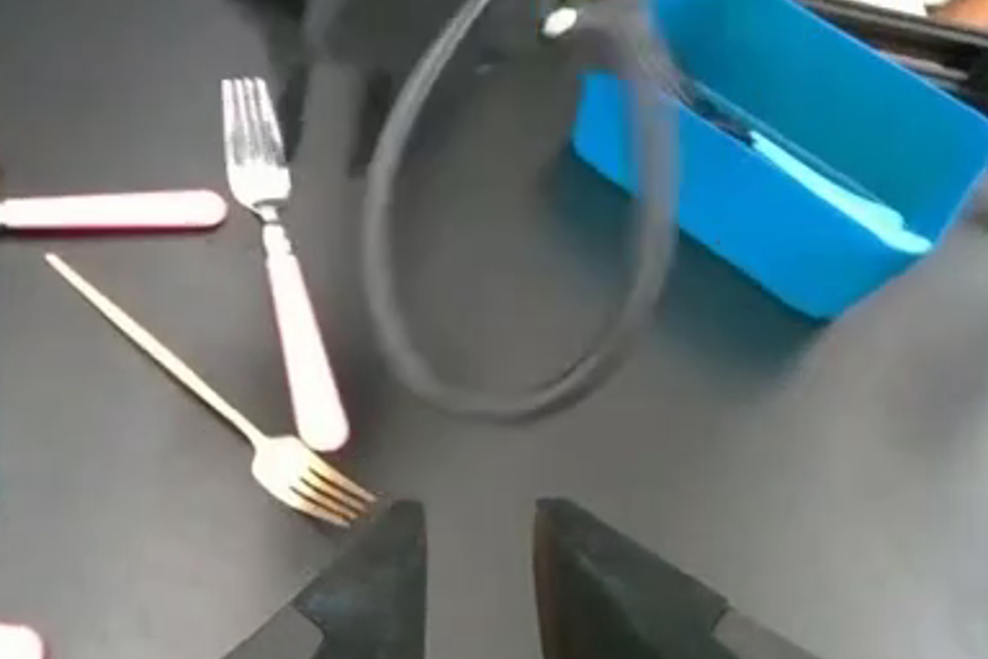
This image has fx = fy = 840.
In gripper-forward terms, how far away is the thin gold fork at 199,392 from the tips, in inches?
8.9 inches more.
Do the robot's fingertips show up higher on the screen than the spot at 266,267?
No.
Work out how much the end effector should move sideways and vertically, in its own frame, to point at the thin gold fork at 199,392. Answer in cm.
Shift 9.3 centimetres to the left and 6.4 centimetres down.
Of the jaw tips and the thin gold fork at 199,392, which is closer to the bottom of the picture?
The jaw tips are nearer the bottom of the picture than the thin gold fork at 199,392.
